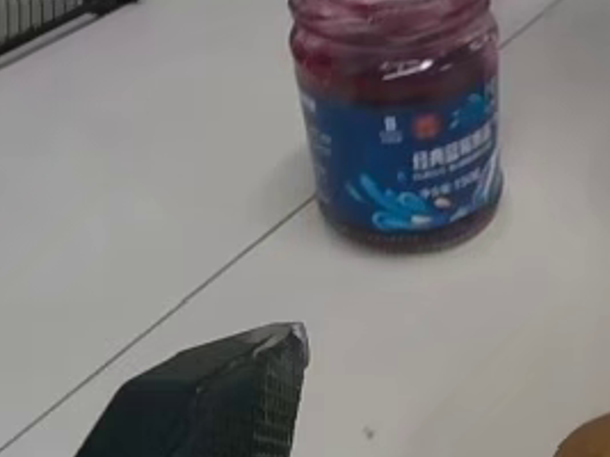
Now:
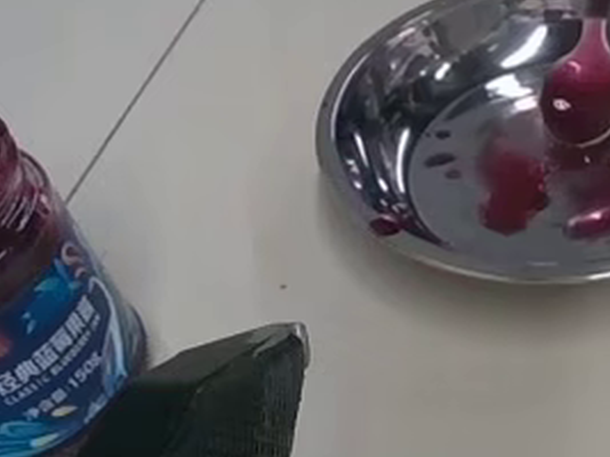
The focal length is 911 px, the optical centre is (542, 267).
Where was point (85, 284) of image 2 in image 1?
[492, 114]
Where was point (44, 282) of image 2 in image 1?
[473, 95]
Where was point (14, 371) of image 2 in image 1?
[430, 153]
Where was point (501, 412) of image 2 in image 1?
out of view
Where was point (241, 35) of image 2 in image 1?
out of view
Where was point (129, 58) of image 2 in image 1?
out of view
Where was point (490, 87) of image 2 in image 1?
out of view
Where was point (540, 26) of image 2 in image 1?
out of view
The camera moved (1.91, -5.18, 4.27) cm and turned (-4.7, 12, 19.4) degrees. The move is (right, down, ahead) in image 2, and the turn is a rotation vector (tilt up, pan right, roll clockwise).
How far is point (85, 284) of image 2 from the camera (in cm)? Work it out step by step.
Match in image 1: (492, 114)
Lens distortion: small
Without the rotation = (492, 114) rotated by (4.7, -12, -19.4) degrees = (232, 90)
Disparity in y = 90 - 284 = -194 px
Pixels from centre = 90 - 267 = -177 px
Depth = (focal length × move down - pixels from centre × move ahead) / disparity = (911 × (-5.18) - (-177) × 4.27) / (-194) = (-4718.98 - (-755.79)) / (-194) = -3963.19 / (-194) = 20.4 cm
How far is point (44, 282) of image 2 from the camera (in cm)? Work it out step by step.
Match in image 1: (473, 95)
Lens distortion: small
Without the rotation = (473, 95) rotated by (4.7, -12, -19.4) degrees = (205, 76)
Disparity in y = 76 - 282 = -206 px
Pixels from centre = 76 - 267 = -191 px
Depth = (focal length × move down - pixels from centre × move ahead) / disparity = (911 × (-5.18) - (-191) × 4.27) / (-206) = (-4718.98 - (-815.57)) / (-206) = -3903.41 / (-206) = 18.9 cm
